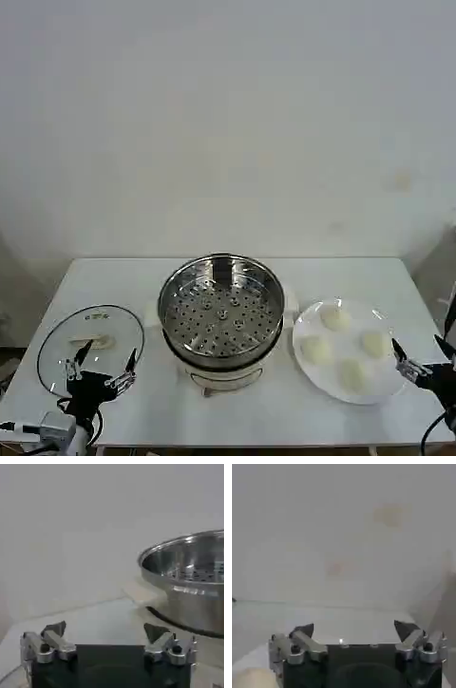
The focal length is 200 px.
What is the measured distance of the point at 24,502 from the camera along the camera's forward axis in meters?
0.587

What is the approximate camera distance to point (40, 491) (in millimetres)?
583

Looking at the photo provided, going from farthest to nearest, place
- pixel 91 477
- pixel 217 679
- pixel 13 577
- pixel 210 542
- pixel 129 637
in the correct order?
pixel 13 577 → pixel 91 477 → pixel 129 637 → pixel 210 542 → pixel 217 679

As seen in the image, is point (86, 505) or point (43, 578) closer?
point (86, 505)

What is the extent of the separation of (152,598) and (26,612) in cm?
57.6

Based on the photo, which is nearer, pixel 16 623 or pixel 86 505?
pixel 86 505

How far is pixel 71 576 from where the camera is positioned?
0.686m

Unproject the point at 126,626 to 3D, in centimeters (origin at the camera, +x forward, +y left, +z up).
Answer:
(56.8, -4.0, -14.2)

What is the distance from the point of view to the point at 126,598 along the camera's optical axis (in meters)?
0.717

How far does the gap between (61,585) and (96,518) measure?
257 millimetres

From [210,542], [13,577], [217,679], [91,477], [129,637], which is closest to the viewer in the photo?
[217,679]

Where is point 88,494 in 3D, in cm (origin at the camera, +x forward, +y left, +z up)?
(60.2, 7.4, 24.8)

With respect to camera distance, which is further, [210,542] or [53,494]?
[53,494]

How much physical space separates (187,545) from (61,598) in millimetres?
452

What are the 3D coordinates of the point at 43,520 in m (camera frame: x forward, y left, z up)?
(0.612, 0.217, 0.175)

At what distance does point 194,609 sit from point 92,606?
49.9cm

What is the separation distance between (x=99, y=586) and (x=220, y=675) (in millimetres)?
484

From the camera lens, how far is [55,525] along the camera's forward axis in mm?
622

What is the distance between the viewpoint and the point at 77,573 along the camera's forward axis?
685 mm

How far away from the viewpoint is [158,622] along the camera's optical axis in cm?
30.6

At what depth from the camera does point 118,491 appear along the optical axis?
2.006 feet

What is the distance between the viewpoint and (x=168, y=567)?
45.6 cm

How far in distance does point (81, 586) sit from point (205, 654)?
0.493 m
